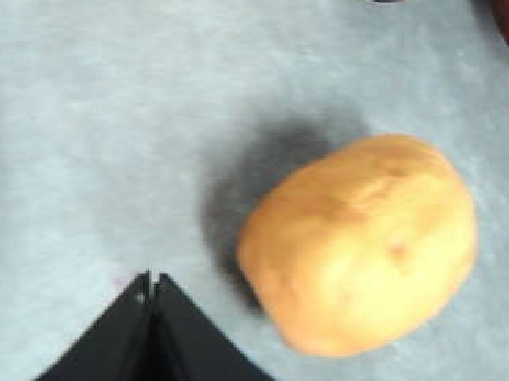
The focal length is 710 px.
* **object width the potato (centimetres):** 7.8
